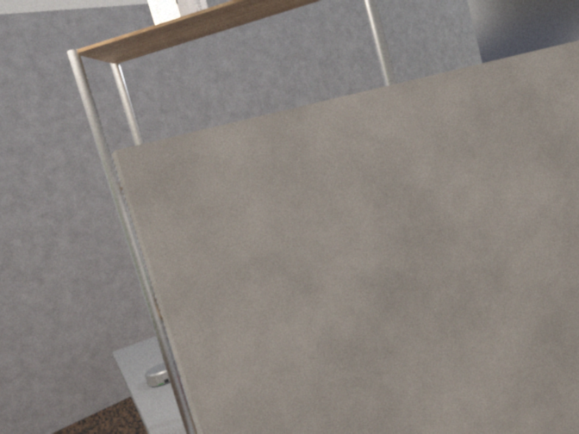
Which is the closer of the two, the can at (158,375) or pixel (152,43)? Answer in a sentence.
Of the two, the can at (158,375) and pixel (152,43), the one nearest the camera is pixel (152,43).
What's the range from the camera to pixel (514,127) in cm? Answer in a sentence.
The distance from the camera to pixel (514,127) is 43 cm.
Distance from camera to pixel (295,260): does it exceed 20 cm?
yes
